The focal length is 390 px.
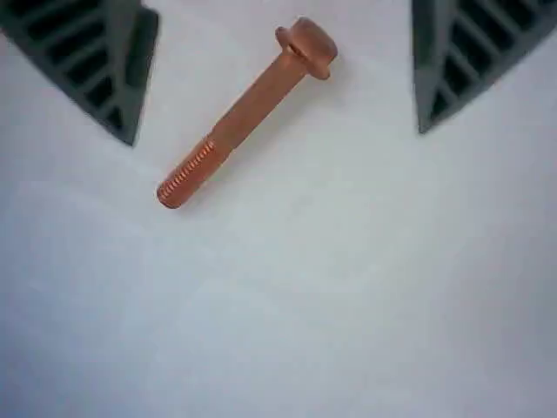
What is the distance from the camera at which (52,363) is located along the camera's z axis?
0.230 m

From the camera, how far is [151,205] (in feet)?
0.819

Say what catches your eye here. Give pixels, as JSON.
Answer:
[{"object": "bolt", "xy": [248, 113]}]
